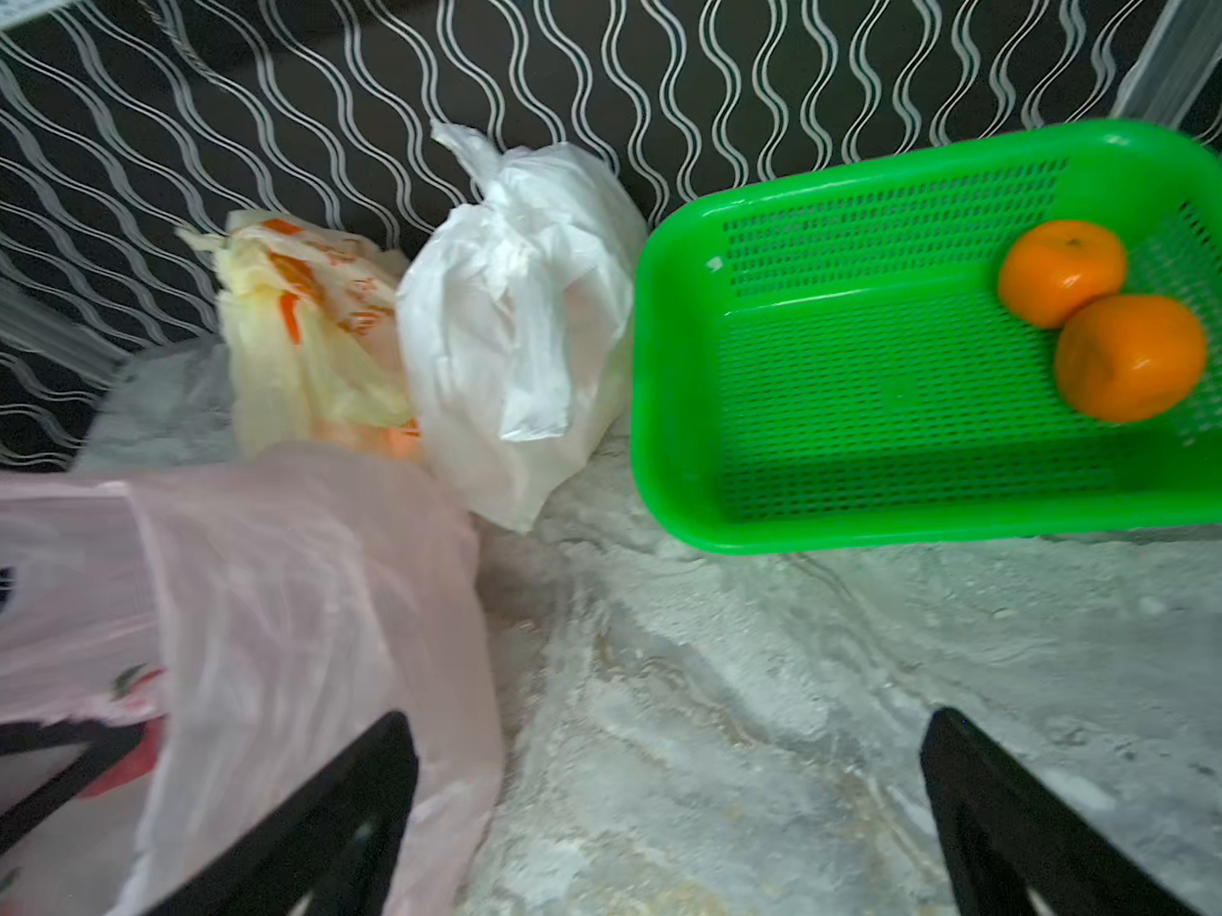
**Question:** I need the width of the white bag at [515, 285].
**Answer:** 5.8 inches.

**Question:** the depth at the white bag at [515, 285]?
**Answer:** 12.9 inches.

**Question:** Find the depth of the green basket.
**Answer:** 16.3 inches.

